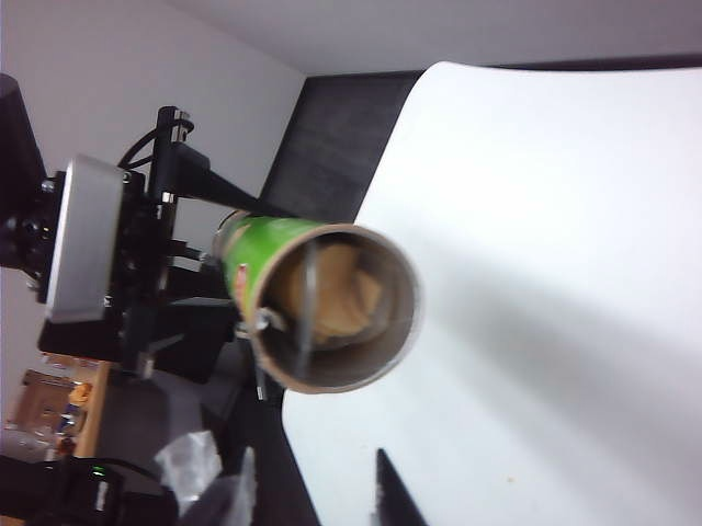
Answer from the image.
### Which one is more in the foreground, the chips at [335, 290] or the white desk at [548, 274]?
the chips

### Which object has the greater depth, the spot at pixel [294, 33] or the spot at pixel [295, 400]?
the spot at pixel [294, 33]

### How far does the spot at pixel [27, 68] lie from the point of view of this shot? Give it in centimeters.
about 224.7cm

### Which sits in front relative to the camera, the spot at pixel [382, 38] or the spot at pixel [462, 99]?
the spot at pixel [462, 99]

### Less than 10cm from the camera: is that where the spot at pixel [287, 364] is? Yes or no?
no

### How far is the spot at pixel [529, 232] located from the chips at [335, 290]? Give it in centimeters.
about 20.3cm

### How far away does the spot at pixel [529, 232] sit from the point where this was shot? Give it in centimeters.
about 36.1cm

### distance from the spot at pixel [295, 400] to the white desk at [548, 274]? Give it in centimeters.
about 38.4cm

